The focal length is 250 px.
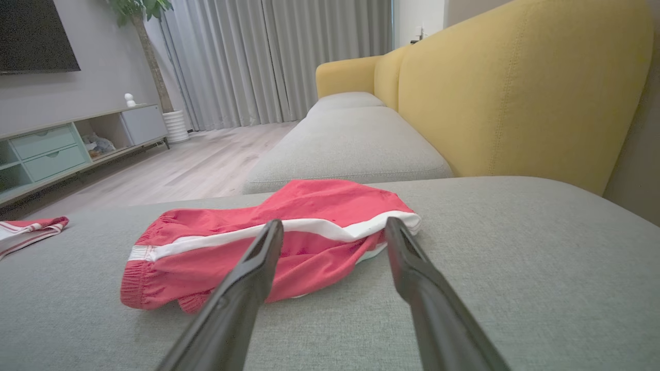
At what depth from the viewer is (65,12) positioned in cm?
201.5

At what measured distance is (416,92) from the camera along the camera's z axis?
1087 millimetres

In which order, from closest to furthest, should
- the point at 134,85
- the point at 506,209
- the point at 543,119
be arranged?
the point at 506,209 < the point at 543,119 < the point at 134,85

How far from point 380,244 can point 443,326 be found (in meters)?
0.206

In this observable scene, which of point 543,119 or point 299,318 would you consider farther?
point 543,119

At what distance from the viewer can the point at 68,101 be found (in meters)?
2.071

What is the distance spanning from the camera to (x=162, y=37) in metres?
3.194

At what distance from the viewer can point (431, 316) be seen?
2.60 inches

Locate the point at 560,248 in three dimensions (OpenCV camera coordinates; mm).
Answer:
(236, 44, 252)

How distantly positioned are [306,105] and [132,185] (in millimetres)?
2431

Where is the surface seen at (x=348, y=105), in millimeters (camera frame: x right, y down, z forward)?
(119, -668, 1686)

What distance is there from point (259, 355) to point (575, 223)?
37.0 centimetres

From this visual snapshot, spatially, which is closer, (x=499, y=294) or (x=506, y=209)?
(x=499, y=294)

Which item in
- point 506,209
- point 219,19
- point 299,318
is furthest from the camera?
point 219,19

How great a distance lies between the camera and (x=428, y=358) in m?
0.065

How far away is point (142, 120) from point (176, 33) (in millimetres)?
1630

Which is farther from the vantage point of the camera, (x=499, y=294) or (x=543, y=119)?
(x=543, y=119)

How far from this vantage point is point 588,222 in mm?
290

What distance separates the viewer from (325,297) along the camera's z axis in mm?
224

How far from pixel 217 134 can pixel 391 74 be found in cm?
253.5

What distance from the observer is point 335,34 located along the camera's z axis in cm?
318.4

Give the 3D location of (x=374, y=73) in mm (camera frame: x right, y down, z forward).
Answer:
(441, -1336, 2547)

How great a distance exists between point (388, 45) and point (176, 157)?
2.845 meters
